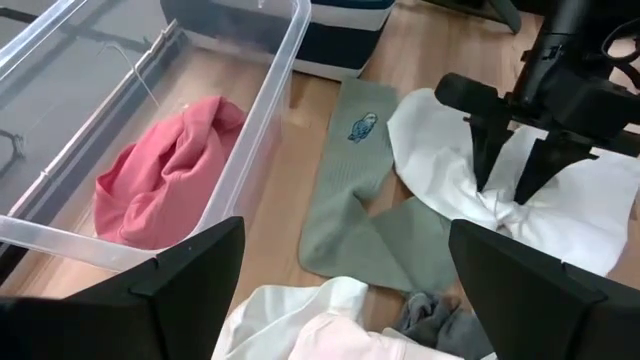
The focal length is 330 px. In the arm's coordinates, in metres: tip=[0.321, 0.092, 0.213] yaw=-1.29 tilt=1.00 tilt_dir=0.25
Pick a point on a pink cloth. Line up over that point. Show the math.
Pink cloth: at (158, 214)
Going straight down, the gripper lands at: (325, 349)
Gap right in the image ≈ -0.140 m
Gap up in the image ≈ 0.088 m
Image right, in the arm's axes = (cos(yaw), sin(yaw)) = (cos(-1.29), sin(-1.29)) = (0.277, -0.961)
Image up, in the arm's axes = (-sin(yaw), cos(yaw)) = (0.961, 0.277)
Move = gap right × image right + gap up × image up = -0.140 × (0.277, -0.961) + 0.088 × (0.961, 0.277) = (0.046, 0.159) m
New position = tip + move = (0.321, 0.092) + (0.046, 0.159) = (0.367, 0.251) m
Length of the move = √(0.046² + 0.159²) = 0.166 m
Already lined up (within 0.02 m)? 0.166 ≥ 0.02, so no
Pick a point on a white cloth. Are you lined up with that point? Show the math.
White cloth: at (570, 223)
Going straight down, the gripper lands at: (325, 349)
Gap right in the image ≈ 0.248 m
Gap up in the image ≈ 0.113 m
Image right, in the arm's axes = (cos(yaw), sin(yaw)) = (cos(-1.29), sin(-1.29)) = (0.277, -0.961)
Image up, in the arm's axes = (-sin(yaw), cos(yaw)) = (0.961, 0.277)
Move = gap right × image right + gap up × image up = 0.248 × (0.277, -0.961) + 0.113 × (0.961, 0.277) = (0.177, -0.207) m
New position = tip + move = (0.321, 0.092) + (0.177, -0.207) = (0.498, -0.115) m
Length of the move = √(0.177² + (-0.207)²) = 0.272 m
Lined up (within 0.02 m)? 0.272 ≥ 0.02, so no
